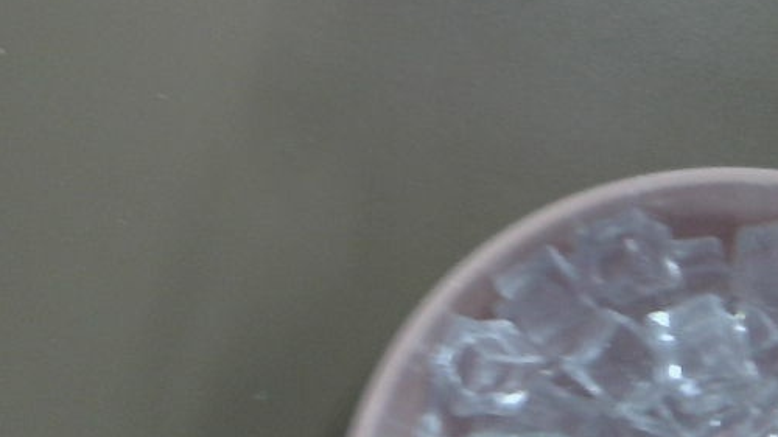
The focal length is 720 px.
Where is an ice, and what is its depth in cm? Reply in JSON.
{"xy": [484, 361], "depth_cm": 21.4}
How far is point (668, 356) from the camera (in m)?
0.216
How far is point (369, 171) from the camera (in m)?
0.285
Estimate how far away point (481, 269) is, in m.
0.193
